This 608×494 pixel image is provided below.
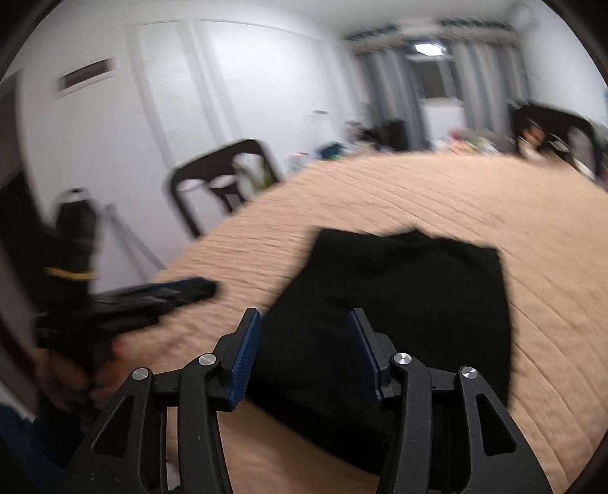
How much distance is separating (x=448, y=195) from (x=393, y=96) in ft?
13.924

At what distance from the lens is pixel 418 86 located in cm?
294.5

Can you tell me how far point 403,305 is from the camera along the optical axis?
6.47 inches

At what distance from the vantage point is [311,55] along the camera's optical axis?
2279mm

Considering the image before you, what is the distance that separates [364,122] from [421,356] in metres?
4.422

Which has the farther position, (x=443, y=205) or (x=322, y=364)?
(x=443, y=205)

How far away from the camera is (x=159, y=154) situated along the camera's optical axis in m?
1.197

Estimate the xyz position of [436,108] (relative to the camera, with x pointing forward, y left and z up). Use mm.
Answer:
(2970, -2339, 2544)

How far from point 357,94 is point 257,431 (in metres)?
4.499

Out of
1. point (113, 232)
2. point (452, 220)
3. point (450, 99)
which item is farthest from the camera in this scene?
point (450, 99)

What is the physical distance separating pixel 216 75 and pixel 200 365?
2.074 metres

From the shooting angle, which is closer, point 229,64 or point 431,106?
point 229,64

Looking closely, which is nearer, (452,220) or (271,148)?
(452,220)

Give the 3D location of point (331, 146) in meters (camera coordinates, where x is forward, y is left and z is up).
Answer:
(2.269, -0.310, 1.139)

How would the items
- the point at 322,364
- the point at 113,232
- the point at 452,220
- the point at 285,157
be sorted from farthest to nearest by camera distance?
1. the point at 285,157
2. the point at 113,232
3. the point at 452,220
4. the point at 322,364

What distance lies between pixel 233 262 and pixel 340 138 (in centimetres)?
316.3

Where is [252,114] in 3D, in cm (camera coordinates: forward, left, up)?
(174.7, 43.5, 122.1)

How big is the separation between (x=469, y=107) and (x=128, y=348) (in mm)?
4673

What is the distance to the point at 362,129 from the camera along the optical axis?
3.288m

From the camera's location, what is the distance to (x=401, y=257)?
204 mm

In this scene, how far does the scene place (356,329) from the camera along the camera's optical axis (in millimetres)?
99

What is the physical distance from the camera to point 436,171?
0.429 meters

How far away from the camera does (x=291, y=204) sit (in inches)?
18.98
